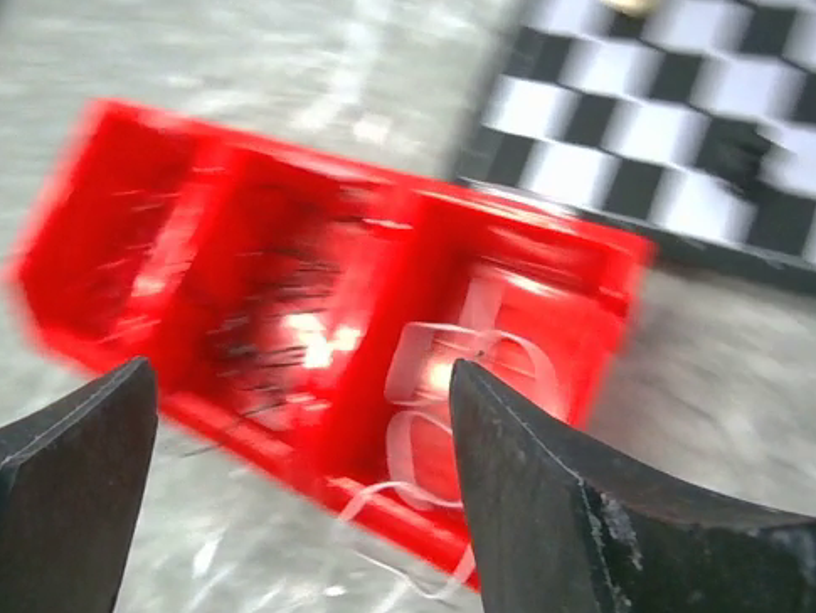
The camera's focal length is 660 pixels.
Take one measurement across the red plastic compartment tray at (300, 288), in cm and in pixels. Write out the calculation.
Actual span ≈ 17.7 cm
Edges: (243, 456), (379, 168)
Span in the image = √((379 - 243)² + (456 - 168)²) = 318 px
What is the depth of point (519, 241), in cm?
34.0
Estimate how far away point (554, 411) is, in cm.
35.3
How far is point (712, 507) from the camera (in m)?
0.07
